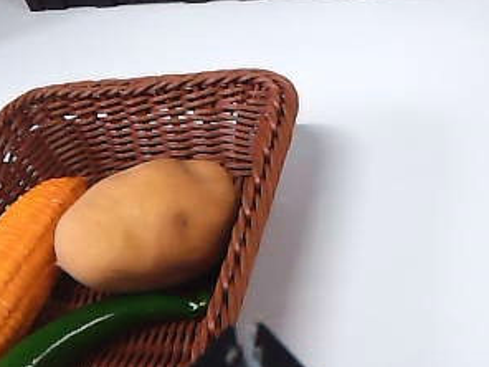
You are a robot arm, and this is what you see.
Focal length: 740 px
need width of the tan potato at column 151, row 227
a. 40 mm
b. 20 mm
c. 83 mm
c. 83 mm
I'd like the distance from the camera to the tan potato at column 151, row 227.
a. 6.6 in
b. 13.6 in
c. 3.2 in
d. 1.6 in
b. 13.6 in
